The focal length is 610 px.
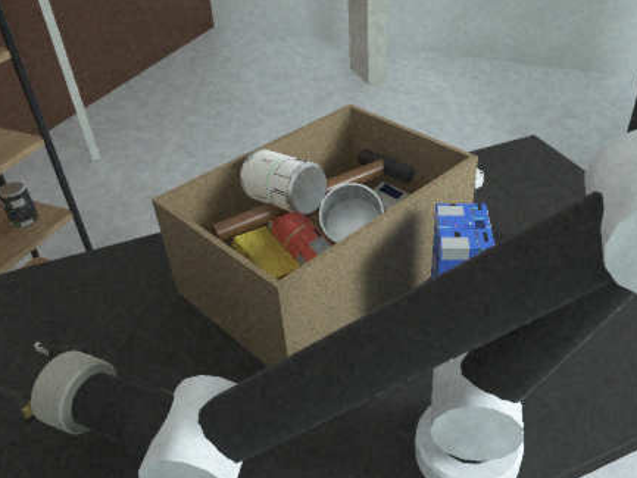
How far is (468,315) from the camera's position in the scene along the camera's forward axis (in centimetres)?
47.9

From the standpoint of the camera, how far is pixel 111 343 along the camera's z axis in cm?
86.7

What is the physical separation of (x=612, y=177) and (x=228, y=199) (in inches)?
23.30

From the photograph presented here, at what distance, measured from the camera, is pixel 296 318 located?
72.9 centimetres

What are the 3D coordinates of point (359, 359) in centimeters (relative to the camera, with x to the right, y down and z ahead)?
(3.5, 10.2, 51.6)

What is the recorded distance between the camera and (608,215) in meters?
0.430

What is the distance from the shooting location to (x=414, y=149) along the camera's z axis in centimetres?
95.5

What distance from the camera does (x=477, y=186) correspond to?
1.108 meters

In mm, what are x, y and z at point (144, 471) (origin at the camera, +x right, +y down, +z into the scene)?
(-161, 216, 579)

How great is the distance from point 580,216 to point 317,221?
638mm

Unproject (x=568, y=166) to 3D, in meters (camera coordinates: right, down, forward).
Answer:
(0.481, -0.139, 1.150)

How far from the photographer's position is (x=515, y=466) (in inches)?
25.06

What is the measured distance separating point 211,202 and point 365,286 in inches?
10.34

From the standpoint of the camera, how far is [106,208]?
9.010 feet

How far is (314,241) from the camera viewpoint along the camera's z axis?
873 millimetres
